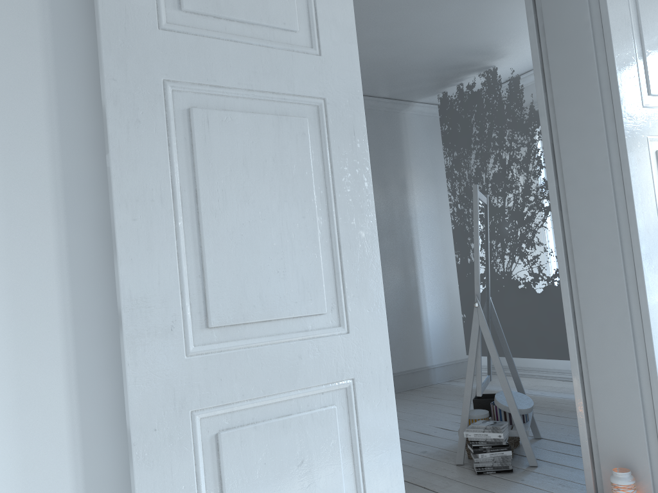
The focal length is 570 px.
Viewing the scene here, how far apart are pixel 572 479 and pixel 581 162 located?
1.48 meters

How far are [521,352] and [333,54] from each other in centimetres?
401

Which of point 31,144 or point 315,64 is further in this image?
point 315,64

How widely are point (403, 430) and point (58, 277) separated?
3.17 meters

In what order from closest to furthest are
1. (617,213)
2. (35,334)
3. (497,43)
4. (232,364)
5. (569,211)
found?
(35,334) → (232,364) → (617,213) → (569,211) → (497,43)

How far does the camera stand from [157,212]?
121cm

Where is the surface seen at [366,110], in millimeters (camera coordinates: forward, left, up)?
(5519, -364, 1424)

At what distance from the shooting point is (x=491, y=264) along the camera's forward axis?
16.8 ft

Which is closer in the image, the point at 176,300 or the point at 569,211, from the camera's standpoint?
the point at 176,300

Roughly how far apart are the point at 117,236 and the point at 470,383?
2334mm

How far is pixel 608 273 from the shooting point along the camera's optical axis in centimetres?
232

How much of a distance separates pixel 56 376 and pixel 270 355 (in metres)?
0.44

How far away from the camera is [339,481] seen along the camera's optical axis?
137 cm

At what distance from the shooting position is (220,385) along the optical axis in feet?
4.06

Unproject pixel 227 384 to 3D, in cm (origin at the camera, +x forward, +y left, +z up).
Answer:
(125, 22, -28)

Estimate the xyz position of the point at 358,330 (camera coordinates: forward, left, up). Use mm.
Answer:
(1445, -74, -186)

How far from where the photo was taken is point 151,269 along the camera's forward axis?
118 cm

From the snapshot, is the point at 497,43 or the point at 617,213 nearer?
the point at 617,213

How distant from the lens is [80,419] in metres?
1.15

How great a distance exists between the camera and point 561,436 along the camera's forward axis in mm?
3388

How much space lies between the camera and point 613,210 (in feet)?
7.49

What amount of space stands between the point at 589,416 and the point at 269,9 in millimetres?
2077

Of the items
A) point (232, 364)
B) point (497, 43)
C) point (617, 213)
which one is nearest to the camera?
point (232, 364)
